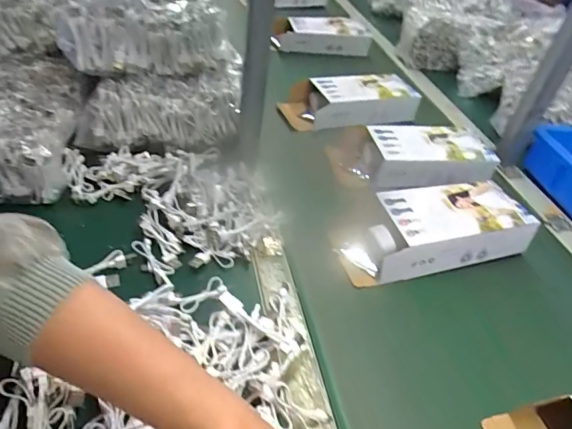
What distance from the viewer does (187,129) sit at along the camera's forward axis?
2.035 feet

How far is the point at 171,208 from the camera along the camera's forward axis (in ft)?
1.70

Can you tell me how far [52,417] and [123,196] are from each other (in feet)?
0.93

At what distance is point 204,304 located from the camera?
428mm

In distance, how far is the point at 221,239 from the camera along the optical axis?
0.49 m

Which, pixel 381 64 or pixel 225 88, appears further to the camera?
pixel 381 64

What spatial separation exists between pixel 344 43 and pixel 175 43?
1.911 ft

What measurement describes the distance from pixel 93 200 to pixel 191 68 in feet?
0.81

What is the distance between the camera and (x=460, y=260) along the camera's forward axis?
53.4 cm

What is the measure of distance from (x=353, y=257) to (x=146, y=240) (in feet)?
0.81

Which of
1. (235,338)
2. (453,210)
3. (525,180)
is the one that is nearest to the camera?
(235,338)

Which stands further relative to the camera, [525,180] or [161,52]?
[525,180]

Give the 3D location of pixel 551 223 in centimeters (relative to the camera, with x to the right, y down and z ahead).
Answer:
(39.0, 1.3, 62.0)

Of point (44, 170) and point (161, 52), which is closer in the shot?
point (44, 170)

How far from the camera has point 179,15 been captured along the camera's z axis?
566 mm

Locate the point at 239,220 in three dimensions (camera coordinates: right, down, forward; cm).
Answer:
(-5.5, 0.7, 50.0)

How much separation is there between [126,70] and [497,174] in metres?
0.57

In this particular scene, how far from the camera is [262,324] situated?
0.42m

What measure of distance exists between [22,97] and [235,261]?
340 millimetres

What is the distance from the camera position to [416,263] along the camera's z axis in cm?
50.5

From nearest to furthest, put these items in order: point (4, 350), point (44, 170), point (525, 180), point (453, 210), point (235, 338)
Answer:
point (4, 350), point (235, 338), point (44, 170), point (453, 210), point (525, 180)

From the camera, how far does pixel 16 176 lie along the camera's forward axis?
19.86 inches

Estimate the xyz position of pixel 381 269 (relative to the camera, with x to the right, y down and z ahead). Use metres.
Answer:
(0.113, 0.065, 0.500)
